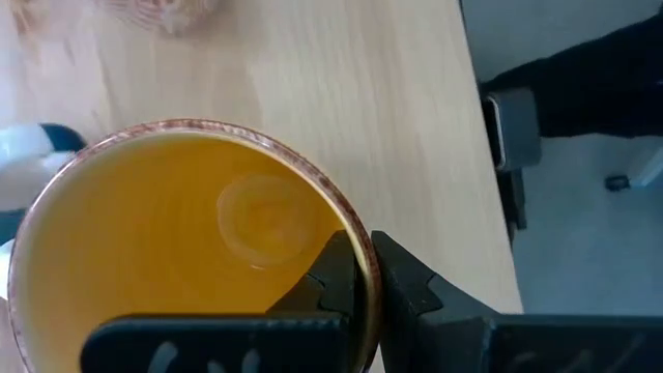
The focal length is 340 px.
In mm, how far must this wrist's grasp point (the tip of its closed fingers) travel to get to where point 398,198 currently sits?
93

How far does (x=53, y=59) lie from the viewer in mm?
213

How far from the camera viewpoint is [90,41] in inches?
8.46

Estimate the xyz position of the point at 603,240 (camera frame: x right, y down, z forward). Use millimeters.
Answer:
(927, 177, 1140)

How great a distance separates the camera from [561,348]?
0.120ft

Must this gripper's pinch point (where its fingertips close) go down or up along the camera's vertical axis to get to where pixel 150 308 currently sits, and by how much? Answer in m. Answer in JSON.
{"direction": "down", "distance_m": 0.022}

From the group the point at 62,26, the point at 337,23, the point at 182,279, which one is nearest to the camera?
the point at 182,279

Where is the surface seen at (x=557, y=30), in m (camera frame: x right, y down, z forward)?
(0.739, -0.523, 1.094)

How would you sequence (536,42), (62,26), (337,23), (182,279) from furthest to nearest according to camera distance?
1. (536,42)
2. (62,26)
3. (337,23)
4. (182,279)

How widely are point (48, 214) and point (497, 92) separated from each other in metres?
0.212

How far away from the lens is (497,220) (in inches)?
8.02

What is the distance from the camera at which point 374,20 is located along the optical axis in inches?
7.45

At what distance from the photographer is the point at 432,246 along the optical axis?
7.92 inches

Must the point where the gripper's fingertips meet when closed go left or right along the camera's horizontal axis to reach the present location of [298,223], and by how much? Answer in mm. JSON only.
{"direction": "left", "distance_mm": 26}

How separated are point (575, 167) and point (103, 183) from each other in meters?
1.350

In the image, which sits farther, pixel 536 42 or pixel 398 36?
pixel 536 42

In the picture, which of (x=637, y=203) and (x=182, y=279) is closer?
(x=182, y=279)

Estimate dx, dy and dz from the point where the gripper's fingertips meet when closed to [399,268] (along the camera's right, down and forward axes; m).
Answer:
(0.005, -0.001, -0.032)

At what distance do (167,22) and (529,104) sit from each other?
20.8 cm

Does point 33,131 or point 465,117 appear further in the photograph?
point 465,117

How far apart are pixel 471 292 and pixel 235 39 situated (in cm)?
20.2

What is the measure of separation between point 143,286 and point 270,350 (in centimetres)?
10.1

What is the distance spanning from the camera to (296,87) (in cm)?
18.7

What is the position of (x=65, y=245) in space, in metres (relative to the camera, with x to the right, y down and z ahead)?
(-0.076, 0.016, 0.094)

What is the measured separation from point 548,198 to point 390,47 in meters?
1.154

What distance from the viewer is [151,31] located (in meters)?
0.177

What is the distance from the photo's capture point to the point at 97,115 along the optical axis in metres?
0.218
